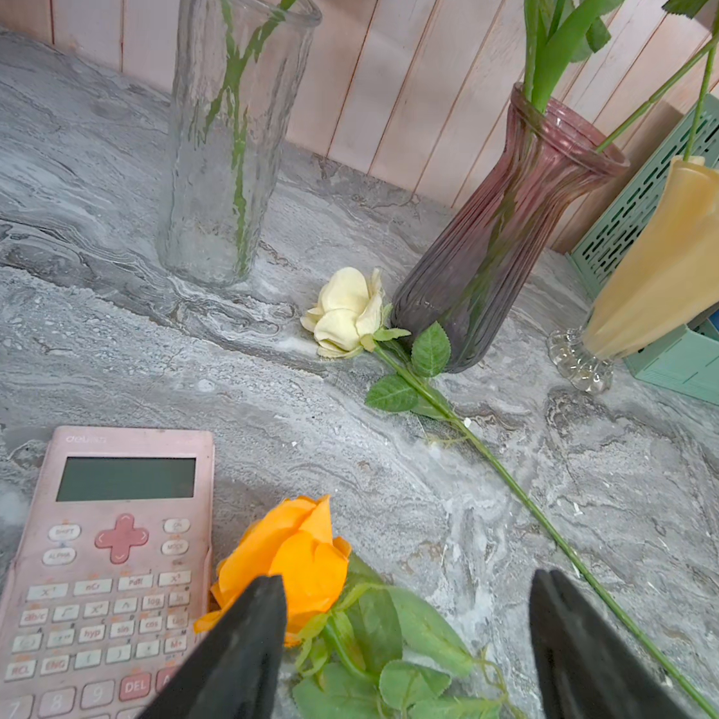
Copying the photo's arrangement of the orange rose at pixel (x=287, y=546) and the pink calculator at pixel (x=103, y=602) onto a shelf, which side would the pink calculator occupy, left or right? left
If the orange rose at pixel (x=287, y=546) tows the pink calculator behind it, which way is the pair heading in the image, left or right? right
